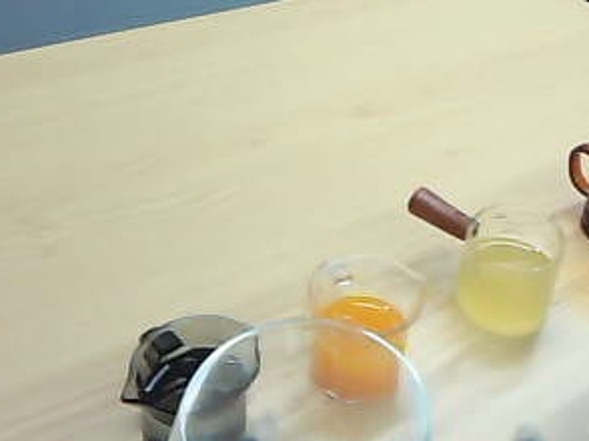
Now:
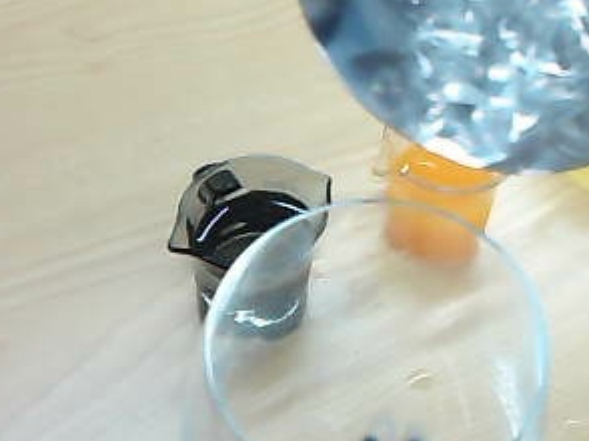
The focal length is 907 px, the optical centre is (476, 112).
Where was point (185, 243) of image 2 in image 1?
[134, 394]
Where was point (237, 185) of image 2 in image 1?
[179, 343]
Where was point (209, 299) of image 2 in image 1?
out of view
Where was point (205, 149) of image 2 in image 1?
[149, 316]
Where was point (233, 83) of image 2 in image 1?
[172, 257]
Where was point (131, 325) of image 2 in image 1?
out of view
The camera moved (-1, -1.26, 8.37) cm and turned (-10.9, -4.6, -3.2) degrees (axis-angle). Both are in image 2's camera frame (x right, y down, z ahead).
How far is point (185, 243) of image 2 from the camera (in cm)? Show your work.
In image 1: (134, 394)
Lens distortion: small
With the camera's turn undone = (134, 394) rotated by (10.9, 4.6, 3.2) degrees = (216, 192)
Disparity in y = 192 - 243 = -51 px
Pixels from centre = 192 - 112 = 80 px
Depth = (focal length × move down - pixels from centre × move ahead) / disparity = (907 × (-1.26) - 80 × 8.37) / (-51) = (-1142.82 - 669.6) / (-51) = -1812.42 / (-51) = 35.5 cm
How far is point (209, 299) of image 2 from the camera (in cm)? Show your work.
In image 1: out of view, so can't triangulate
Estimated depth ≈ 38.3 cm
